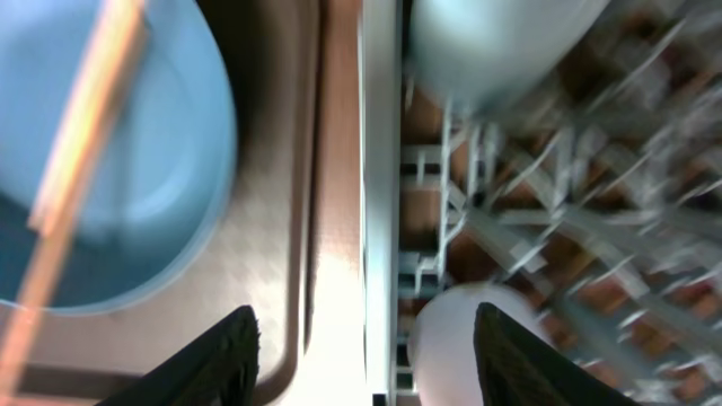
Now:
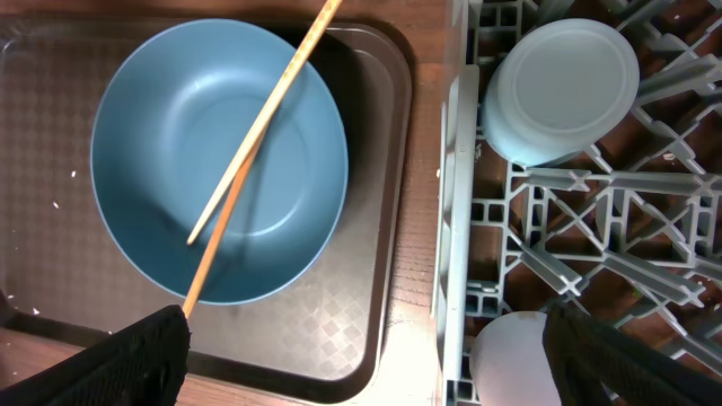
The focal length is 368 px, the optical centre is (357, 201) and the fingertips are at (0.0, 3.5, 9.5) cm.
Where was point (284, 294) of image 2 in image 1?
[178, 285]
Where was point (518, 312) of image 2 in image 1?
[462, 286]
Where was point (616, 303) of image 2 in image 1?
[568, 266]
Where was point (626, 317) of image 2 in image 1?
[579, 283]
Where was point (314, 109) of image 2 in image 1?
[189, 42]
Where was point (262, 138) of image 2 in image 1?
[125, 84]
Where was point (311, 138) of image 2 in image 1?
[190, 80]
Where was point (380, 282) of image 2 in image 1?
[296, 265]
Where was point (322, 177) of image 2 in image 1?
[210, 133]
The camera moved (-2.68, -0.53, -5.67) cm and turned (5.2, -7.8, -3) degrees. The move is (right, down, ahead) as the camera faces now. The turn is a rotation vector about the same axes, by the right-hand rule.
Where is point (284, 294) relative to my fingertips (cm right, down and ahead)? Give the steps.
Same point in image 1: (178, 285)
Lens distortion: small
Without the rotation = (178, 285) rotated by (-5.2, 7.8, 3) degrees = (228, 307)
Parallax in x = 228 - 284 = -56 px
Pixels from centre = 228 - 357 = -129 px
Depth = (focal length · move right - pixels from centre · move ahead) / parallax = (368 · (-2.68) - (-129) · (-5.67)) / (-56) = (-986.24 - 731.43) / (-56) = -1717.67 / (-56) = 30.7 cm
Right of the camera = (x - centre x) · depth / focal length = (284 - 357) · 30.7 / 368 = -6.1 cm
Down from the camera = (y - centre y) · depth / focal length = (294 - 201) · 30.7 / 368 = 7.8 cm
Offset = (right, down, depth) - fingertips = (-6.1, 7.8, 30.7) - (0.0, 3.5, 9.5) = (-6.1, 4.3, 21.2) cm
Is that point where the fingertips would close? no
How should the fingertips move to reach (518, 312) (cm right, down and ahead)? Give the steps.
Same point in image 1: (462, 286)
Lens distortion: small
Without the rotation = (462, 286) rotated by (-5.2, 7.8, 3) degrees = (517, 335)
Parallax in y = 335 - 312 = 23 px
Pixels from centre = 335 - 201 = 134 px
Depth = (focal length · move down - pixels from centre · move ahead) / parallax = (368 · (-0.53) - 134 · (-5.67)) / 23 = (-195.04 - (-759.78)) / 23 = 564.74 / 23 = 24.6 cm
Right of the camera = (x - centre x) · depth / focal length = (518 - 357) · 24.6 / 368 = 10.8 cm
Down from the camera = (y - centre y) · depth / focal length = (312 - 201) · 24.6 / 368 = 7.4 cm
Offset = (right, down, depth) - fingertips = (10.8, 7.4, 24.6) - (0.0, 3.5, 9.5) = (10.8, 3.9, 15.1) cm
Is that point where the fingertips would close? no
